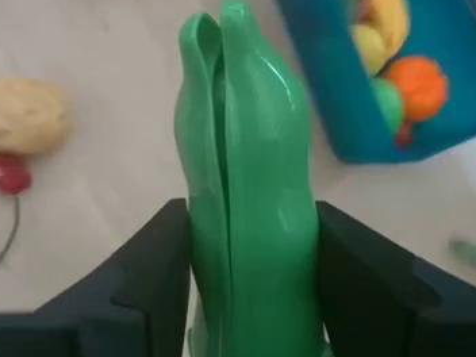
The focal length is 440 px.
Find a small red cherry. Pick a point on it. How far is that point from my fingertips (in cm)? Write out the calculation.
Where the fingertips would meet: pixel (258, 219), depth ≈ 10.9 cm
Small red cherry: pixel (6, 169), depth ≈ 23.5 cm
Ahead = object depth - fingertip depth = 23.5 - 10.9 = 12.6 cm
Right of the fingertips ≈ -12.4 cm
Down from the fingertips ≈ -0.5 cm
Distance = sqrt(ahead^2 + right^2 + down^2) = sqrt(12.6^2 + (-12.4)^2 + (-0.5)^2) = 17.7 cm
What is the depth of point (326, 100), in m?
0.327
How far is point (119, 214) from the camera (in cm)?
27.1
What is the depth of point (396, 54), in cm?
38.1
